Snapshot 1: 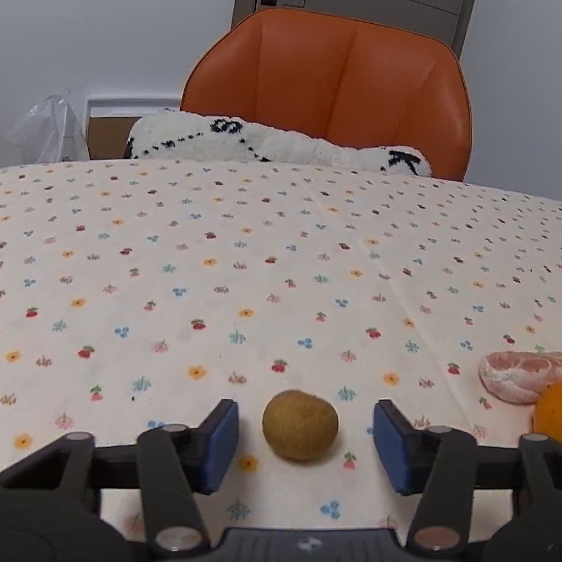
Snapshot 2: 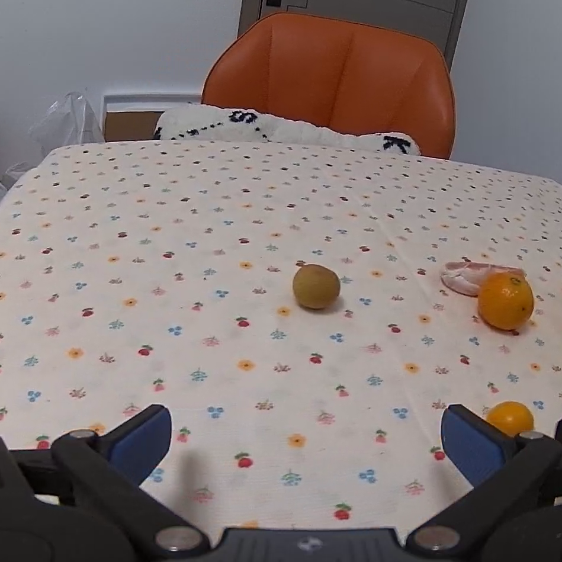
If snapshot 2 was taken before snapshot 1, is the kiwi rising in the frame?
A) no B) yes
A
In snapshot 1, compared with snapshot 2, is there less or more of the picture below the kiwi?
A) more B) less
B
